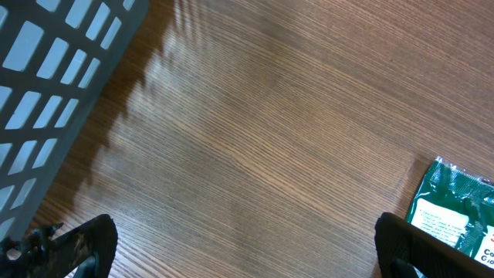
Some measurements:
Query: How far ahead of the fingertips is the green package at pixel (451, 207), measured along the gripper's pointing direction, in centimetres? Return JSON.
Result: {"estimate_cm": 12.6}
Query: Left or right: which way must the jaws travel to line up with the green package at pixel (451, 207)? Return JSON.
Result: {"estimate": "right"}
